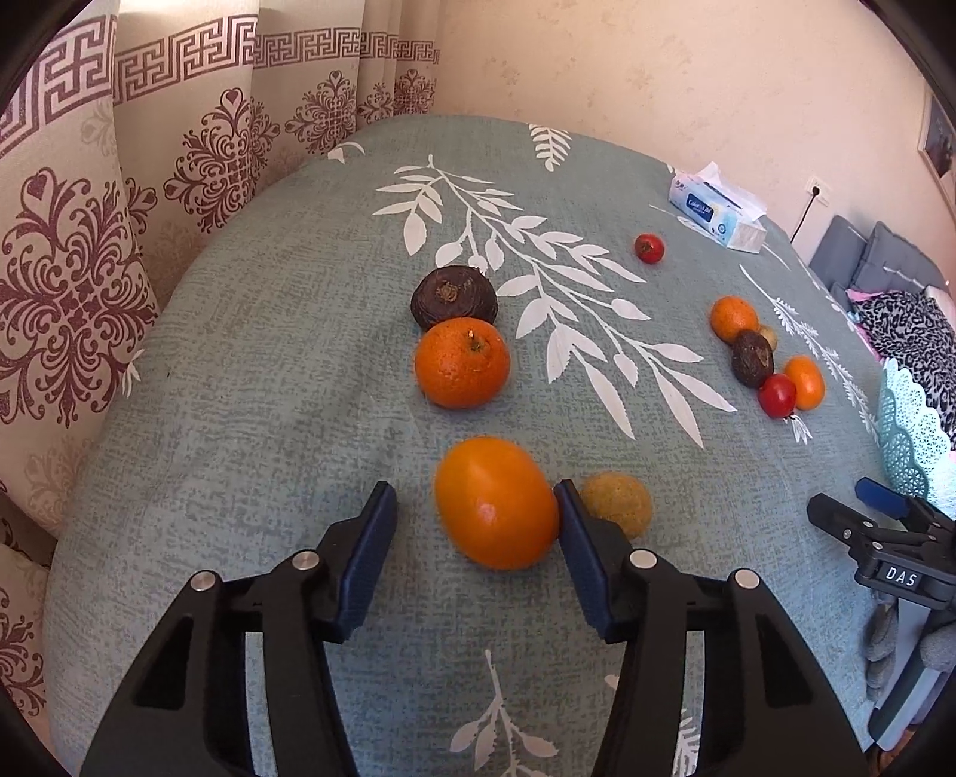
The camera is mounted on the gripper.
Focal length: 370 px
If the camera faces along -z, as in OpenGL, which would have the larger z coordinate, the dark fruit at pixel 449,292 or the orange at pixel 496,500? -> the orange
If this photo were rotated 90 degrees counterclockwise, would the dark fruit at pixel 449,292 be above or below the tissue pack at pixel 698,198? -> below
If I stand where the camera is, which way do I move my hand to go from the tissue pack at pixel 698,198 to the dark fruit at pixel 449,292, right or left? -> left
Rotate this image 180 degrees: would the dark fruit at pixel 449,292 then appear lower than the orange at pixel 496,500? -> yes
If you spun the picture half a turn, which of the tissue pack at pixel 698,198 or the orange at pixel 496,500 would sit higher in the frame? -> the orange
